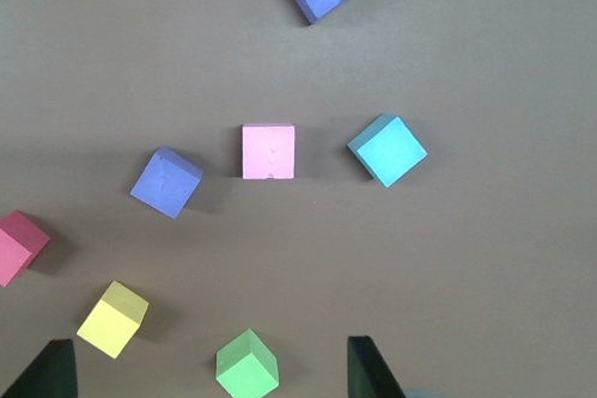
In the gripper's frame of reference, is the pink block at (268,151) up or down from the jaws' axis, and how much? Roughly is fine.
0.04 m up
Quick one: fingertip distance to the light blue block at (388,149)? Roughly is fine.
0.42 m
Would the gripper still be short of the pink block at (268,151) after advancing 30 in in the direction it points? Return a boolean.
False
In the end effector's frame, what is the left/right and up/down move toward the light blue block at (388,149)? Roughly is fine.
0.18 m to the right and 0.05 m up
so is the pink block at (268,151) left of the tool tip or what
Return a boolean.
False
